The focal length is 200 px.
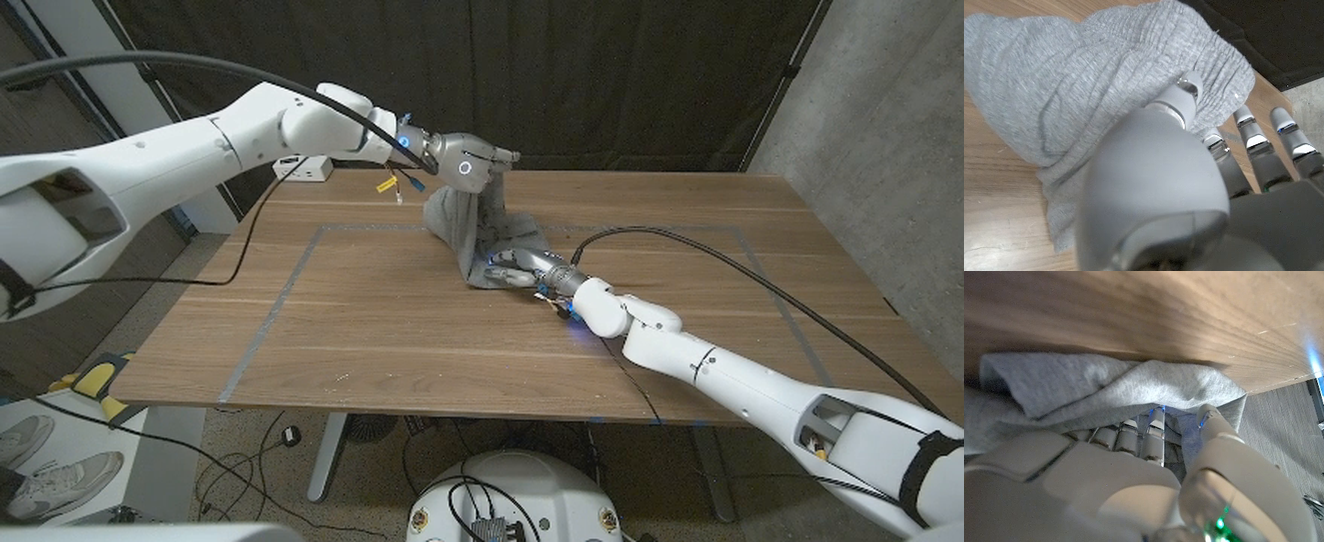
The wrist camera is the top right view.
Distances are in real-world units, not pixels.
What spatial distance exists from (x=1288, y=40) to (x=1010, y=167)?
0.680m

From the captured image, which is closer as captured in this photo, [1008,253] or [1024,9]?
[1008,253]

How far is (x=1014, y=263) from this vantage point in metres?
0.250

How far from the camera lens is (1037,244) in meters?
0.263

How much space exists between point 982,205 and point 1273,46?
2.302ft

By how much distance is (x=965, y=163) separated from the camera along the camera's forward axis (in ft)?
0.829

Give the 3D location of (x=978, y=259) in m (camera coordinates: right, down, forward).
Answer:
(-0.164, 0.116, 0.238)

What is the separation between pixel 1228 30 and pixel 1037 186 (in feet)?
1.759

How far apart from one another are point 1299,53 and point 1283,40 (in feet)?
0.307

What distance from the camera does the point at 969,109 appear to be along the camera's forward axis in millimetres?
264

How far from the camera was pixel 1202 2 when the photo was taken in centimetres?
46.2

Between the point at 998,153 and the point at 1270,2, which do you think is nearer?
the point at 998,153

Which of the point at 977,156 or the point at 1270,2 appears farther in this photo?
the point at 1270,2

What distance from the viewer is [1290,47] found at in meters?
0.546

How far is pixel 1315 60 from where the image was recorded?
58.0 cm

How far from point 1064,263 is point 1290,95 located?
1037mm

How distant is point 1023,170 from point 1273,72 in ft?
2.511

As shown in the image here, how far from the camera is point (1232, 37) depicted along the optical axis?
545 millimetres

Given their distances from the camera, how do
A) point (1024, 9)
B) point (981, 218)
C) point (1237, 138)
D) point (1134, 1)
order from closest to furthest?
point (981, 218) → point (1024, 9) → point (1134, 1) → point (1237, 138)

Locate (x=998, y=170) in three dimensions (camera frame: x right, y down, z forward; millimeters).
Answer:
(-159, 37, 264)

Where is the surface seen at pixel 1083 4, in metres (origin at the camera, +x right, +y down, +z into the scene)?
(-0.091, -0.190, 0.362)

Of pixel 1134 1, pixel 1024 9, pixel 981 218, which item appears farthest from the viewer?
pixel 1134 1

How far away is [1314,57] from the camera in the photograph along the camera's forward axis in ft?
1.867
